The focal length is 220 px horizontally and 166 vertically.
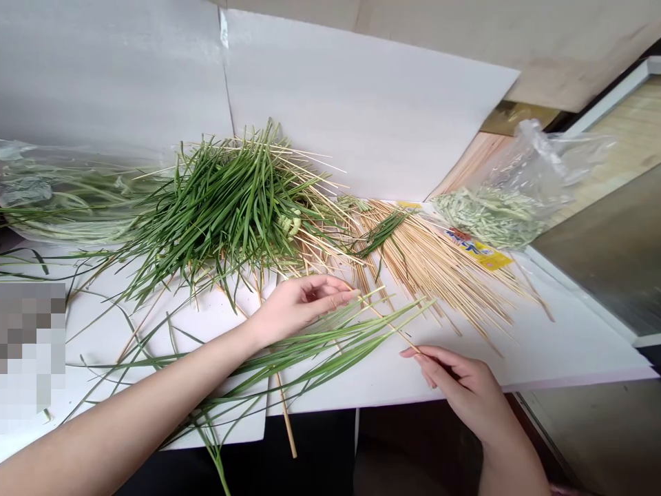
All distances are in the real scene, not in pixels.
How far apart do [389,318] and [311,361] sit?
0.119 meters

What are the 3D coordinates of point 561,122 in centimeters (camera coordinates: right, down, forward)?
(48.6, -35.0, 48.7)

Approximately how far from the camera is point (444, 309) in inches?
14.37

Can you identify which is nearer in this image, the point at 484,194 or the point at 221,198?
the point at 221,198

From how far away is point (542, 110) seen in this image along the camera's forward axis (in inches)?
21.34

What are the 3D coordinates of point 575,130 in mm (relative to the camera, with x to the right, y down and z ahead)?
(489, -310, 462)

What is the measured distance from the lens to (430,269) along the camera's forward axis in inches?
16.90

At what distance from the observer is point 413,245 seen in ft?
1.563

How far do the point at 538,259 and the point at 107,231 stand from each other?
86.6cm

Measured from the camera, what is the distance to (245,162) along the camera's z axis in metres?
0.380

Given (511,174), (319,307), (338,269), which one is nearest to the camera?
(319,307)

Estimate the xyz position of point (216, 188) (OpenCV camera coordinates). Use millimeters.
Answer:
(-182, -126, 347)

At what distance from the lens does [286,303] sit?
8.83 inches

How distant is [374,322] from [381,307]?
102mm

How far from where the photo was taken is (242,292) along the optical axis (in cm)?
32.2

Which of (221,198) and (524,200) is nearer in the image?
(221,198)

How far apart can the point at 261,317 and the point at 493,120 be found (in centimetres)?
66.3

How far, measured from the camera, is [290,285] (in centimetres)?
23.7

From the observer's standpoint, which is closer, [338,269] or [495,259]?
[338,269]

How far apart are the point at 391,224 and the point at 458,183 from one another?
0.921 ft

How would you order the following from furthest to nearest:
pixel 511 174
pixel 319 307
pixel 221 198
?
pixel 511 174 → pixel 221 198 → pixel 319 307

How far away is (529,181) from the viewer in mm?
441

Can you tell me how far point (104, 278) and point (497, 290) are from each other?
65.2 centimetres
